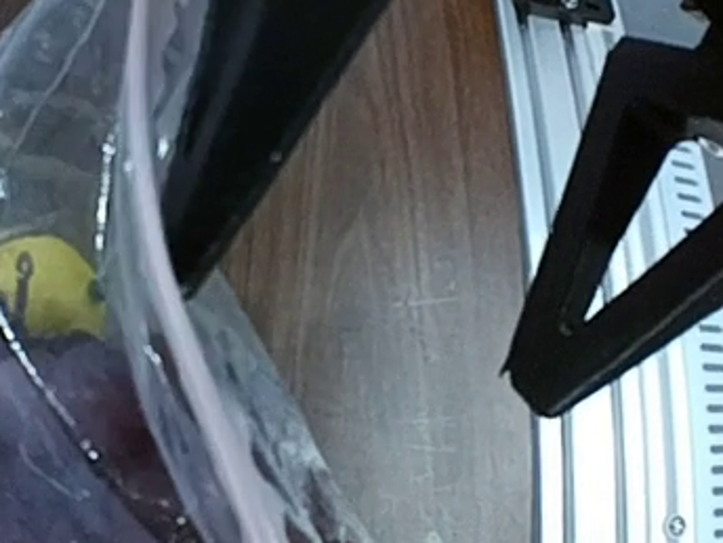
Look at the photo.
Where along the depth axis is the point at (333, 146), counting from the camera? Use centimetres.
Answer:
Approx. 34.9 cm.
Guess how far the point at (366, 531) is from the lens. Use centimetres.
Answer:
Approx. 28.8 cm.
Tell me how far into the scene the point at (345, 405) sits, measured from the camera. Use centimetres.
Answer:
Approx. 30.5 cm.
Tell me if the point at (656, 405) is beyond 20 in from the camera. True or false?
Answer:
False.
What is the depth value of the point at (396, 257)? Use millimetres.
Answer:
Approx. 334 mm.
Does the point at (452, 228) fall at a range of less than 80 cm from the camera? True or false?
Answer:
True.
